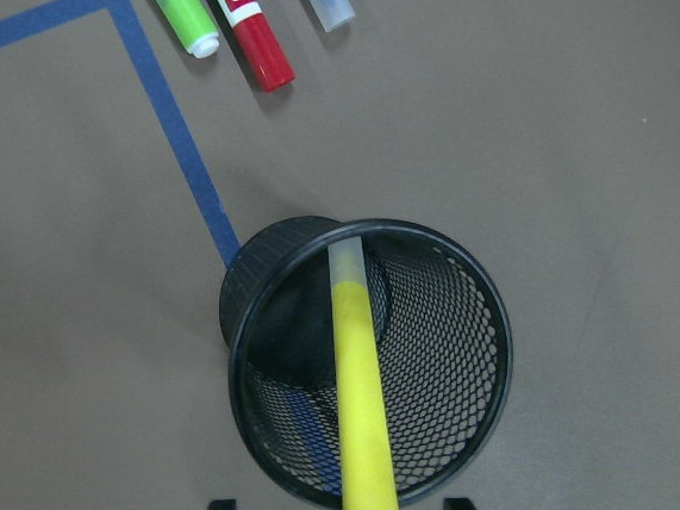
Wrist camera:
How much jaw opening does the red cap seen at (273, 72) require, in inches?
0.6 inches wide.
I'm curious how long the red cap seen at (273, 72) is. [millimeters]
Around 31 millimeters, longest side.
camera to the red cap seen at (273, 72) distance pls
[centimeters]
The camera is 23.8 centimeters from the red cap seen at (273, 72).
